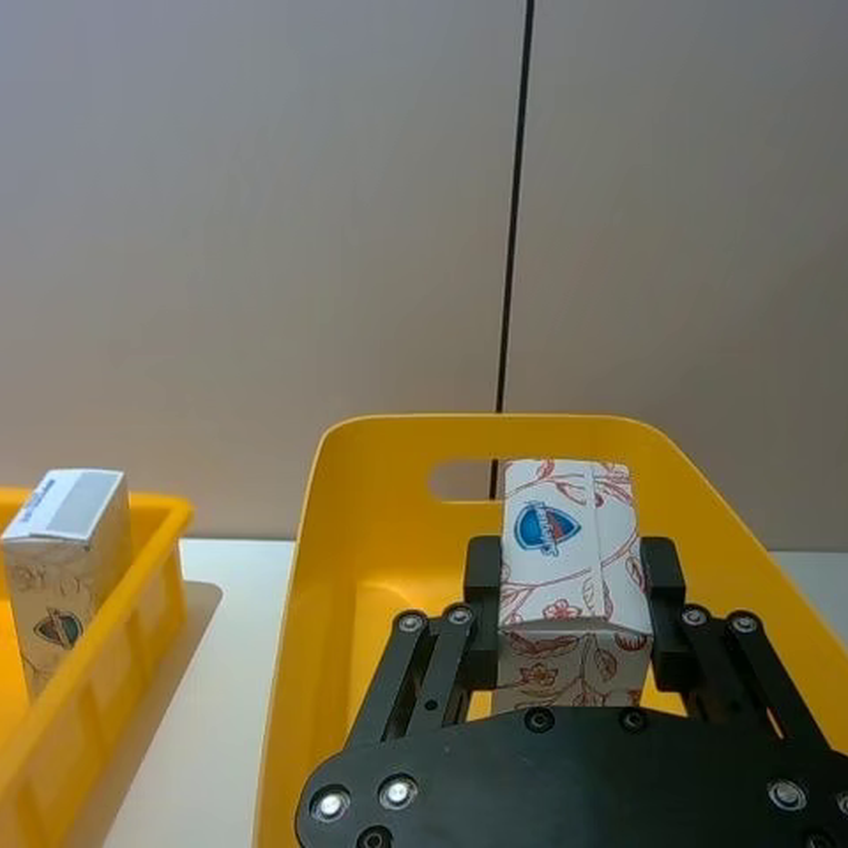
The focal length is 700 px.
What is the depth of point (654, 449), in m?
0.417
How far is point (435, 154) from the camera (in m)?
0.386
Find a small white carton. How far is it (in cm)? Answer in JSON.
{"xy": [64, 546], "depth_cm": 29.8}
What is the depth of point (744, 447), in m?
0.482
